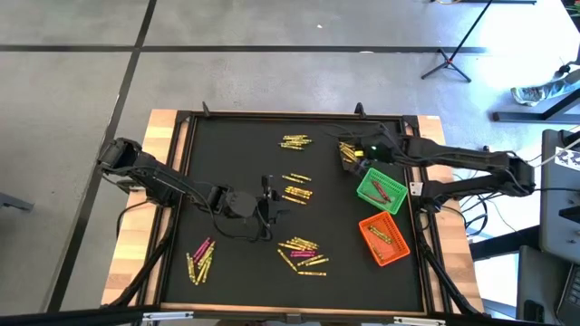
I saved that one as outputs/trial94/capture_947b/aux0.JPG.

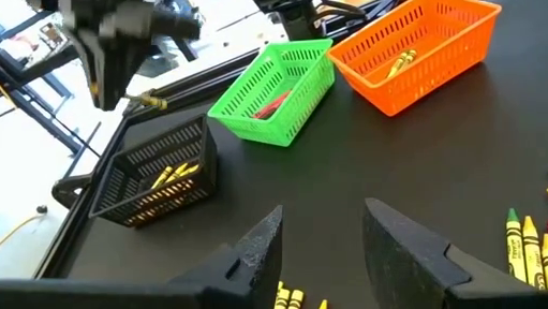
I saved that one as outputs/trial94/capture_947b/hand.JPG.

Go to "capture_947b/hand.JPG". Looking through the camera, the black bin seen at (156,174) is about 49.9 centimeters away.
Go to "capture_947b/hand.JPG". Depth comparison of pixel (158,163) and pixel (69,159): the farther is pixel (69,159).
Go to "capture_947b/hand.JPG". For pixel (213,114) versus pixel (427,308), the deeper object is pixel (213,114).
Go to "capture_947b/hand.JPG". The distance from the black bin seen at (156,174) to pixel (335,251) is 30.3 centimeters.
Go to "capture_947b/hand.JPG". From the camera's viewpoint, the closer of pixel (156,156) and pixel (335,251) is pixel (335,251).
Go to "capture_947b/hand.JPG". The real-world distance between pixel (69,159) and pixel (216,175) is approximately 283.1 centimeters.
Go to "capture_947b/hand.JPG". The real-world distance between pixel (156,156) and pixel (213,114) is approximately 11.8 centimeters.
